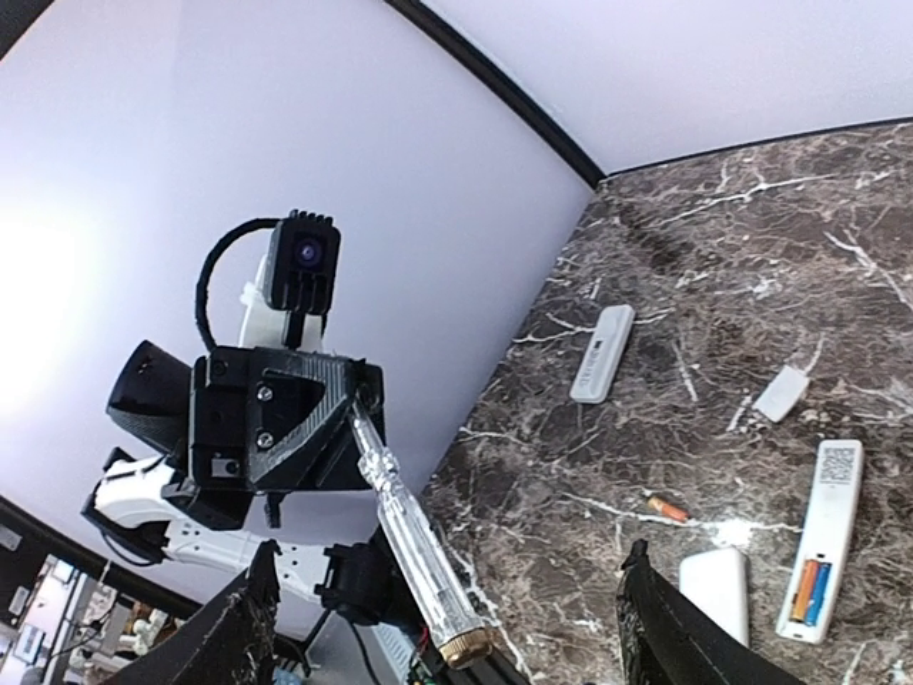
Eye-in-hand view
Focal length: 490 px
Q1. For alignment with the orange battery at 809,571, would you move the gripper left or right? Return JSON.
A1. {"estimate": "right"}

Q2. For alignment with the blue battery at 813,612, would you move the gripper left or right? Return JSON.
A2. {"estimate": "right"}

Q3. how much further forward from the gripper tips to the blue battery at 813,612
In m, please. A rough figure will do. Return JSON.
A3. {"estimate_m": 0.07}

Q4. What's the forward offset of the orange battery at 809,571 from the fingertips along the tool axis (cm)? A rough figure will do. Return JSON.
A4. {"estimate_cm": 9}

